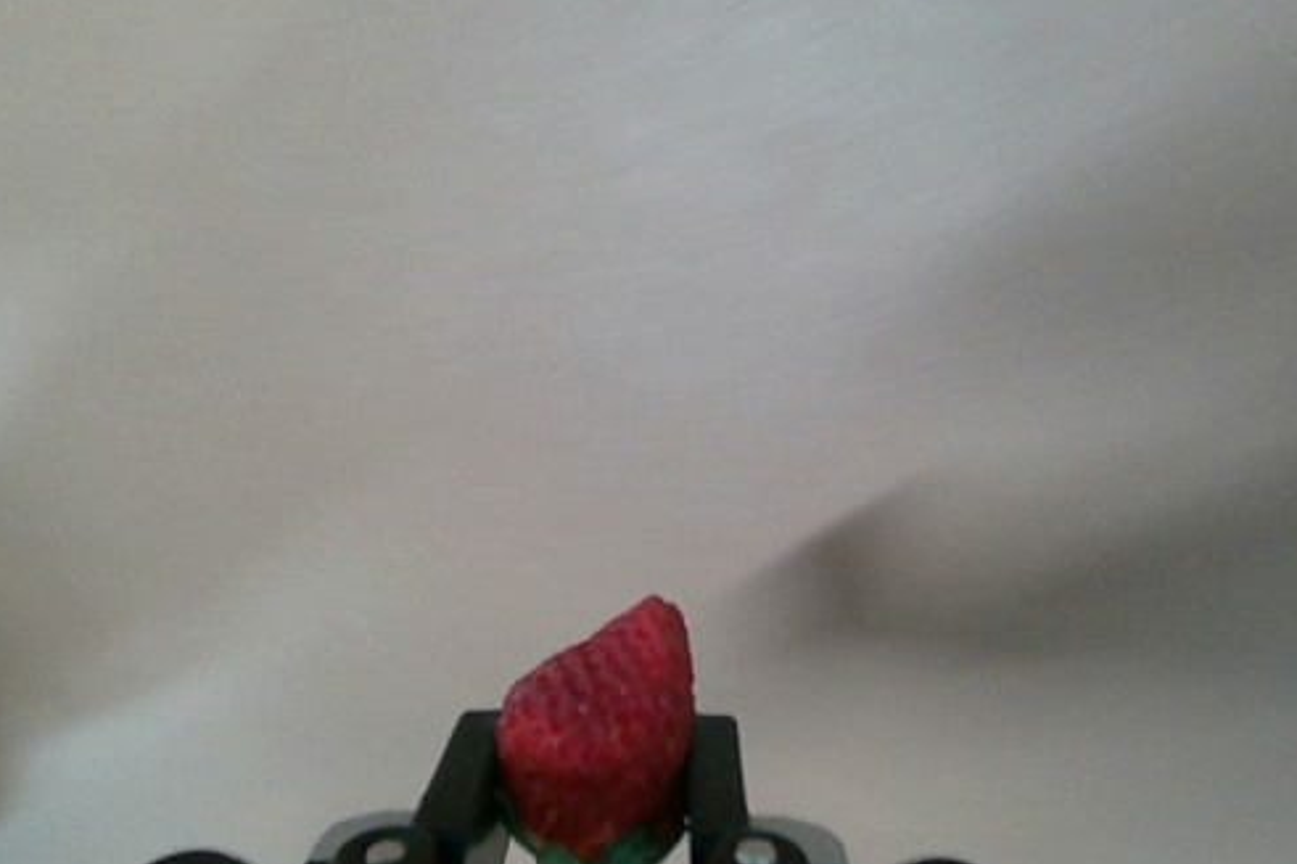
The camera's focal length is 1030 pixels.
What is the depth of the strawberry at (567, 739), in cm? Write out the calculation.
Real size ≈ 2.7 cm
Edges: (497, 739), (690, 739)
Apparent size = 690 - 497 = 193 px
Depth = focal length * real size / apparent size = 1030 * 2.7 / 193 = 14.4 cm
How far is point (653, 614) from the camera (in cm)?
16.0
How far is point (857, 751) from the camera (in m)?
0.22
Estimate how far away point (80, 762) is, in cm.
32.2
